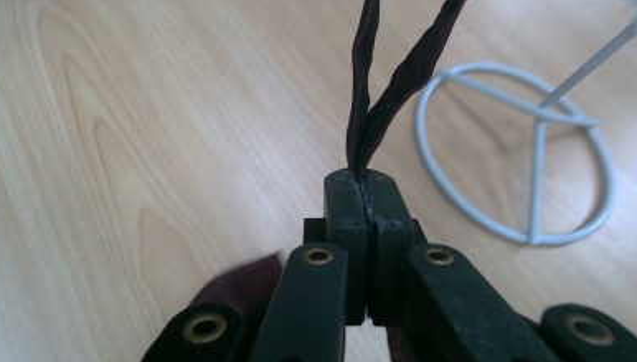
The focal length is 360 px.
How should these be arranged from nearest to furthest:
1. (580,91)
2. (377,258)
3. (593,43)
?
1. (377,258)
2. (580,91)
3. (593,43)

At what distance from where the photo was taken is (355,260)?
0.266 feet

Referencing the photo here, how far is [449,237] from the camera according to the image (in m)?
0.19

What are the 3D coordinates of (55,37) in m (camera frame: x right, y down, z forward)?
(-0.151, -0.082, 0.208)

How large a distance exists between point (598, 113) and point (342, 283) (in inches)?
11.22

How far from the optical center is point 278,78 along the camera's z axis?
0.22 m

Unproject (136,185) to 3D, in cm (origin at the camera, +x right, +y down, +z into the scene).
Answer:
(-8.9, 0.2, 17.6)

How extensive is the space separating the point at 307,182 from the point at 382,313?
116mm

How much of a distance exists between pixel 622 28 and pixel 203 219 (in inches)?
15.27

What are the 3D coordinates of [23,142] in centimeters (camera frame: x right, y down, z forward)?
(-14.3, -1.8, 17.7)

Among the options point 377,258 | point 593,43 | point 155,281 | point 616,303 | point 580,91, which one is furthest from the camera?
point 593,43

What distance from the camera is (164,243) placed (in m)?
0.17

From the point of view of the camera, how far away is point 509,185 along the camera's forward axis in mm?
212

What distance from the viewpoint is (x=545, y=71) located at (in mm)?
266

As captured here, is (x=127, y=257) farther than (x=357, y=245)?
Yes

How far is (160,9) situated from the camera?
0.763 feet

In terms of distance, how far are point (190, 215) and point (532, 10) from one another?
32.1 centimetres

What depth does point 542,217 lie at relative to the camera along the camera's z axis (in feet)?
0.68

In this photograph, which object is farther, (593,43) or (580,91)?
(593,43)

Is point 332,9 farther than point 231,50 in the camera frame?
Yes

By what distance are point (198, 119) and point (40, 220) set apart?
8.6 centimetres

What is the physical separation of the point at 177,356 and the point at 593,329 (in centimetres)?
6.3

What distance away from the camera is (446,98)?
23.6 cm
